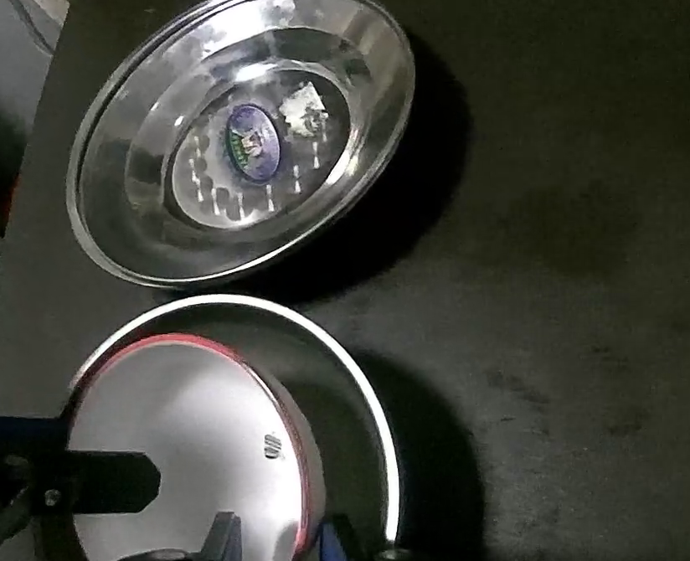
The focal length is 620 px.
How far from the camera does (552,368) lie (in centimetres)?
20.6

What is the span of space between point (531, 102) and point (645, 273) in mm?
88

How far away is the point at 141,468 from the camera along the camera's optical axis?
0.166 metres

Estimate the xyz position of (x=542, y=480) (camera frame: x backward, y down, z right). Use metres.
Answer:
(-0.191, 0.063, 0.066)

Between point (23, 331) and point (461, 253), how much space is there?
22.2cm

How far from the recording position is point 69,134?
0.347 meters

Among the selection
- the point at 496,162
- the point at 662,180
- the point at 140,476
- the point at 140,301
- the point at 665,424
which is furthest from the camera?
the point at 140,301

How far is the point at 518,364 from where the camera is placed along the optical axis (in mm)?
210

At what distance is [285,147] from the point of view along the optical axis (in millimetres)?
269

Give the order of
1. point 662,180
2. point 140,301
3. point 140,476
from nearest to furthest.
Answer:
point 140,476
point 662,180
point 140,301

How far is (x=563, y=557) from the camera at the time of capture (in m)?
0.179

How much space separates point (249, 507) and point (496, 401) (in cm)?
9.2

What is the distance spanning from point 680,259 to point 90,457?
8.14 inches

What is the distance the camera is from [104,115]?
0.951 feet

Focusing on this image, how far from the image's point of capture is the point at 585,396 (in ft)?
0.649

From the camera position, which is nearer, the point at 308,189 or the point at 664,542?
the point at 664,542

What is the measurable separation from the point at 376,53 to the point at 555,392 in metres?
0.153

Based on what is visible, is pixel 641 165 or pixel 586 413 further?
pixel 641 165

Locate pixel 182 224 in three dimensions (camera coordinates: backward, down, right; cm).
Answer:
(-26.8, -2.5, -7.0)

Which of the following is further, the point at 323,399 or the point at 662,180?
the point at 662,180

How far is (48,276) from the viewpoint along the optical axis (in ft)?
0.995

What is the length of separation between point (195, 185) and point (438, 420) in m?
0.153

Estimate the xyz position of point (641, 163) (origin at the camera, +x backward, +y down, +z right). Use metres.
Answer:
(-0.225, -0.049, 0.117)
